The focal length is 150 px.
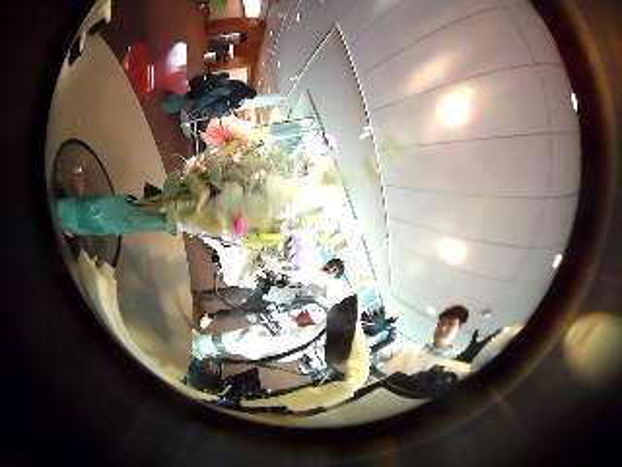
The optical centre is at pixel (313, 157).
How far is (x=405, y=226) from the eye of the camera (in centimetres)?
185.9

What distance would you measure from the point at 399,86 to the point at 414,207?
5.069 feet

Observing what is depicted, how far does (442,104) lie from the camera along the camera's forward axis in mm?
1061

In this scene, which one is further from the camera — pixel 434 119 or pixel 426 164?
pixel 426 164

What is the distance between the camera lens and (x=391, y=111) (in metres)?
1.676

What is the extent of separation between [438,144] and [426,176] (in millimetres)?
408

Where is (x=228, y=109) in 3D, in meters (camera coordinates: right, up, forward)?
(-1.507, 0.859, 2.309)

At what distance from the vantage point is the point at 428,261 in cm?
149.2

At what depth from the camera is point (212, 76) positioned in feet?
5.745

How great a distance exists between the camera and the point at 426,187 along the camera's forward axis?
146.4cm

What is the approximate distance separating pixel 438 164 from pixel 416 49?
1.220 meters

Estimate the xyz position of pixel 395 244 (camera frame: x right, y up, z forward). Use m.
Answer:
(1.409, -1.472, 2.087)

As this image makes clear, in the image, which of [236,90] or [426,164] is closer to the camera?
[426,164]

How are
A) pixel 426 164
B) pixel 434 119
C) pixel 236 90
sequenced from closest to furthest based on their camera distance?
pixel 434 119
pixel 426 164
pixel 236 90

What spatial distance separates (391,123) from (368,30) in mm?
1296

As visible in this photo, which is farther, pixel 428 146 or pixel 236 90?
pixel 236 90

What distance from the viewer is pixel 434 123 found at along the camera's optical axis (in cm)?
120.5

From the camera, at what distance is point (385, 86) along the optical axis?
1.614 metres

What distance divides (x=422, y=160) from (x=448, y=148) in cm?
35.1

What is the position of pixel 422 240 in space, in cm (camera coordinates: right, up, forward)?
(154.5, -115.7, 158.8)

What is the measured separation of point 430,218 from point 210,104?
3624mm

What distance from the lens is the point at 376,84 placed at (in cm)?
174.4

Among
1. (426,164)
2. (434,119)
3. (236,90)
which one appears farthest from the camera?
(236,90)
